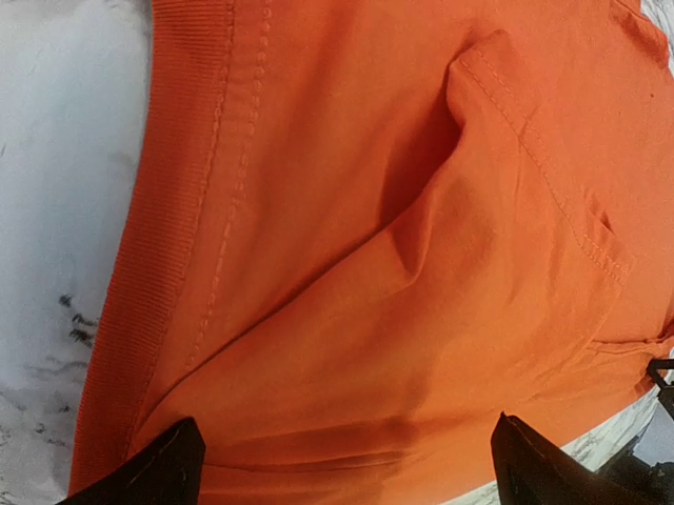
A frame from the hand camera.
hmm, the orange cloth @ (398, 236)... left of my hand or right? Answer: I'd say right.
Does pointing the jaws straight at the orange cloth require an upward or a downward shift in the gripper camera image? Answer: Needs to go up.
Please tell me the depth of the orange cloth as seen from the camera. (in millimeters) Answer: Approximately 106 mm.
